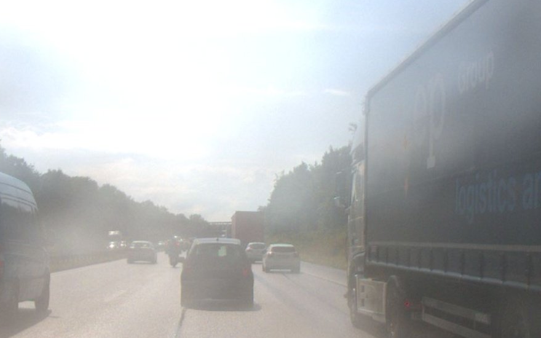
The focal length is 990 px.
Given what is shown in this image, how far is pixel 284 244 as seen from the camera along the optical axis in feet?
165

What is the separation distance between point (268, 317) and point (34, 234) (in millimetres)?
4999

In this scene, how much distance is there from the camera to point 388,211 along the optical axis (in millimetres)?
15529

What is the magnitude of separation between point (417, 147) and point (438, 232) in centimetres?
174

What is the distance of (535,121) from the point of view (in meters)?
8.72

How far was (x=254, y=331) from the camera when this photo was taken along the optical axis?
1721 cm

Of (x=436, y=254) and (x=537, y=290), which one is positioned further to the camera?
(x=436, y=254)

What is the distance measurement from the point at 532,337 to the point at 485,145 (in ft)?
6.87

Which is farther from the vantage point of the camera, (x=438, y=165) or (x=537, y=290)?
(x=438, y=165)

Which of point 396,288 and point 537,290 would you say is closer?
point 537,290

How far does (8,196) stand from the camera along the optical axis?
57.2 feet

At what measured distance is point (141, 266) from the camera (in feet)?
215

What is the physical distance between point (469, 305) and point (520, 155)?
3.17 metres

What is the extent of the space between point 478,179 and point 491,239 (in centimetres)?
73

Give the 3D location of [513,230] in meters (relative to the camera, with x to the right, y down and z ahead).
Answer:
(2.23, 0.54, 9.18)

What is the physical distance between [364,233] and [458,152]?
21.1ft

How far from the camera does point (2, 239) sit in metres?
16.4

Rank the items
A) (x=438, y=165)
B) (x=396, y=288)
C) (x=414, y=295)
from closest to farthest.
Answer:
(x=438, y=165), (x=414, y=295), (x=396, y=288)

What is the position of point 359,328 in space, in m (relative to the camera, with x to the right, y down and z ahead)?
(1.62, 2.78, 18.08)

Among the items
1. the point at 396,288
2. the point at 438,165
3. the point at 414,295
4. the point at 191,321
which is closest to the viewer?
the point at 438,165

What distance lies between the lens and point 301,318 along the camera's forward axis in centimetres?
2039

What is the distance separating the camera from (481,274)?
10208mm

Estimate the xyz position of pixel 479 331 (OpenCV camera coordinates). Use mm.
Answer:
(2356, 1750, 11231)
